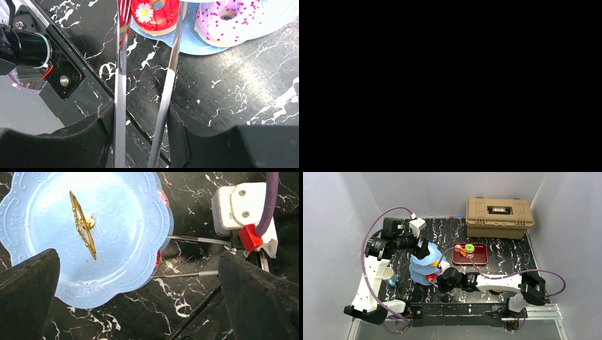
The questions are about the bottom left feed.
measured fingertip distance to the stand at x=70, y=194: 5.0 inches
